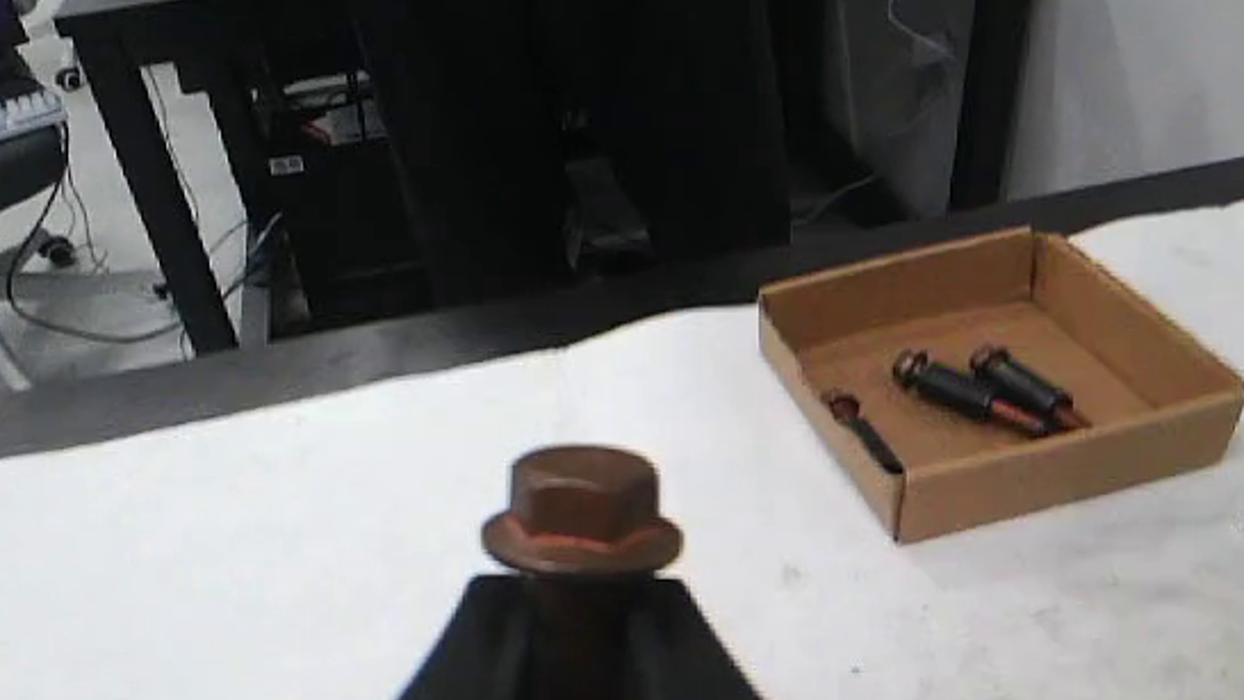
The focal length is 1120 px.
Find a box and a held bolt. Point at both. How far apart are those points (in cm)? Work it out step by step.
Box: at (1172, 436), depth ≈ 46.1 cm
Held bolt: at (582, 516), depth ≈ 10.8 cm
Offset across the image ≈ 24.8 cm
Depth offset = 46.1 - 10.8 = 35.3 cm
Straight-line distance = √(offset across the image² + depth offset²) = √(24.8² + 35.3²) = 43.1 cm
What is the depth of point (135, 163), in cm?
131.7
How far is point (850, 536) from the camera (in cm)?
46.8
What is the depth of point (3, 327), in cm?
198.0
